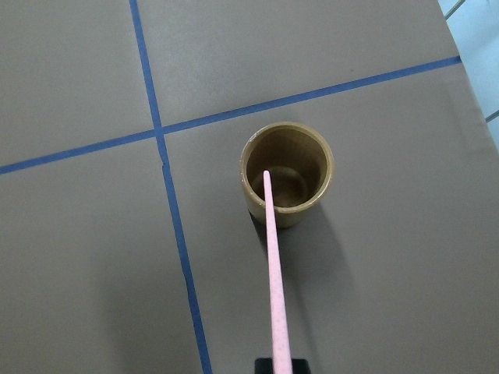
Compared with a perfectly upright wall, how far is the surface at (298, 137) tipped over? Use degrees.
2 degrees
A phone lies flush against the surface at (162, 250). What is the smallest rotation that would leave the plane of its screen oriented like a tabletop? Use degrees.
0 degrees
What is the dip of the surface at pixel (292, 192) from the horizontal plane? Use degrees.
7 degrees
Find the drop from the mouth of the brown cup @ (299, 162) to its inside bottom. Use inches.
5 inches
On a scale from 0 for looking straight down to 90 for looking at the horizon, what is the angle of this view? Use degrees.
11 degrees
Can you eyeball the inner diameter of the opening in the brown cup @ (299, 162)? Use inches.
3 inches
